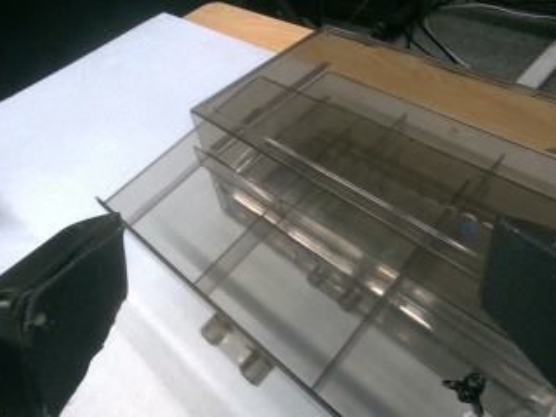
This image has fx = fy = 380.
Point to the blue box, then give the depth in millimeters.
I can't answer that: there isn't a blue box in the photo.
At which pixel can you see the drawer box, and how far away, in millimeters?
(383,216), 171 millimeters
